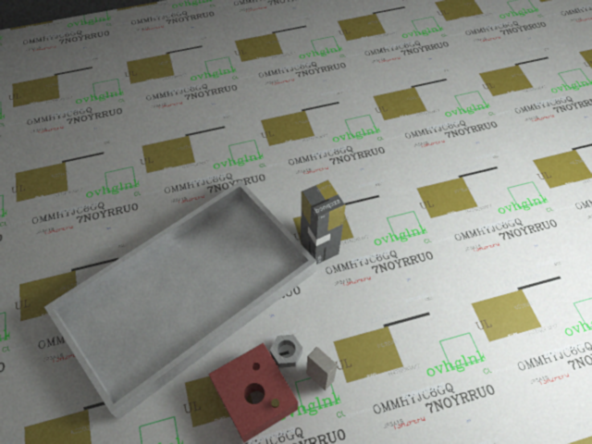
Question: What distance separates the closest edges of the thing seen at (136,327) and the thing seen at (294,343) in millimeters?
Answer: 39

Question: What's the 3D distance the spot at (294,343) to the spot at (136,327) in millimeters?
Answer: 186

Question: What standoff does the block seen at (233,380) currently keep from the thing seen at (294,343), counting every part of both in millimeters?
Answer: 5

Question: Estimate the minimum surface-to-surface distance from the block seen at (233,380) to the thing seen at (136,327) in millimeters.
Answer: 31

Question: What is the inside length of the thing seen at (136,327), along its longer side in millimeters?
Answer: 266

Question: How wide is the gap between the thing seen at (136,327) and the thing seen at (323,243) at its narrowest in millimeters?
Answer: 5

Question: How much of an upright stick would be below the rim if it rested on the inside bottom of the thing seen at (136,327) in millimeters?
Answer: 24

